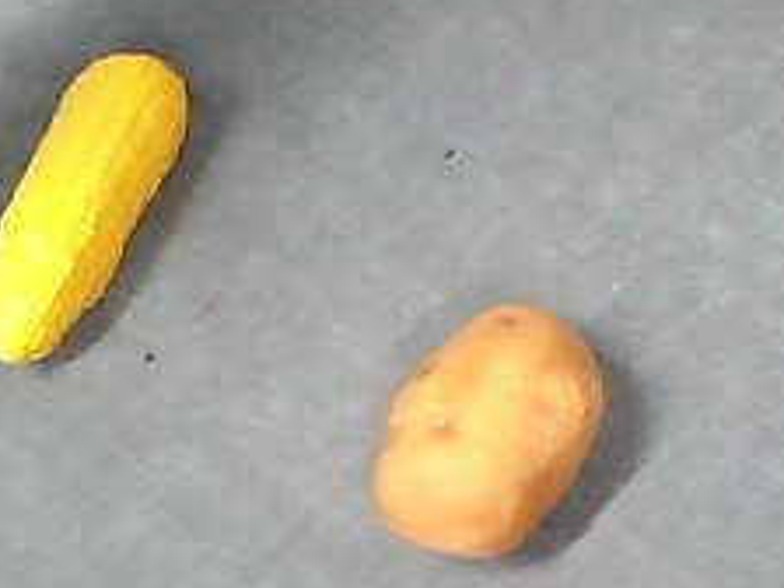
Let me know the length of the potato. Give it in centimeters. Number only. Answer: 8.7
Let me know the length of the yellow ribbed corn cob. Give it in centimeters. Number only. Answer: 12.8
The yellow ribbed corn cob is how far from the camera? Give it in centimeters. Number only. Answer: 58.2
